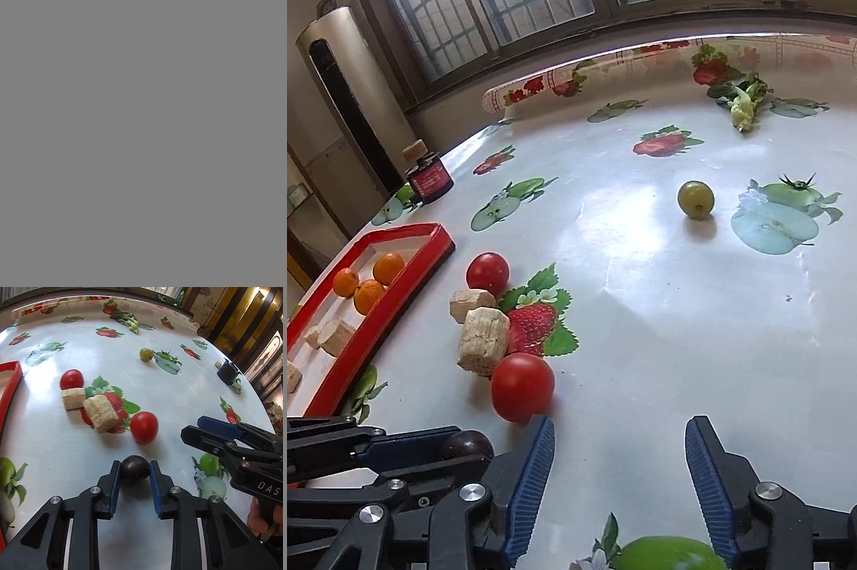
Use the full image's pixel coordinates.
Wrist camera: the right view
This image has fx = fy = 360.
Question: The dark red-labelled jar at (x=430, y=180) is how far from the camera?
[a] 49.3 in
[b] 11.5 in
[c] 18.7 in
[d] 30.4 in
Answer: [c]

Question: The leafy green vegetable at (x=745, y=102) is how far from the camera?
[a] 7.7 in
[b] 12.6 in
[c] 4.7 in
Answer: [b]

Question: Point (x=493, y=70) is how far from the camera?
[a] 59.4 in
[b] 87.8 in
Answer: [a]

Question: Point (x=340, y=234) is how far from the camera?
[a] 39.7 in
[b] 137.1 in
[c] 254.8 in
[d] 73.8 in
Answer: [d]

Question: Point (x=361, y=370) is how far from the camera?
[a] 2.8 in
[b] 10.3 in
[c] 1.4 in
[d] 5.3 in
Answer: [b]

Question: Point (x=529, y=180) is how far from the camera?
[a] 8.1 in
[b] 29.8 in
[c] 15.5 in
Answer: [c]

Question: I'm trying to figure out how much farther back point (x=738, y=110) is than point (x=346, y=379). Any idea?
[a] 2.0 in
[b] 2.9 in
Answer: [b]

